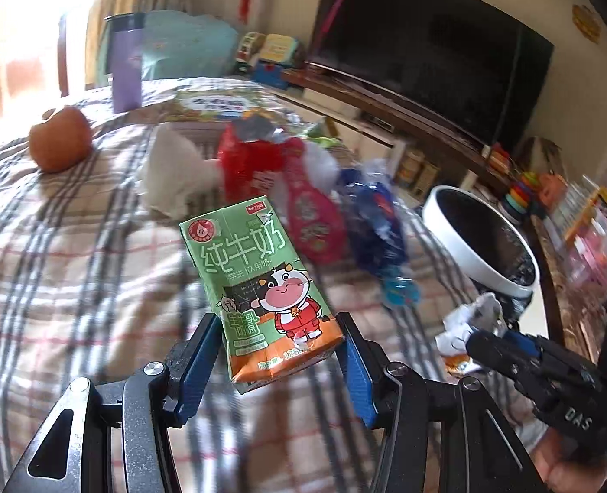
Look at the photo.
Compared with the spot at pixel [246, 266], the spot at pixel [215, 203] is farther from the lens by 123mm.
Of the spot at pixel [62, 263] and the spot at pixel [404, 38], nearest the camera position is the spot at pixel [62, 263].
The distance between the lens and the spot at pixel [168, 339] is 139mm.
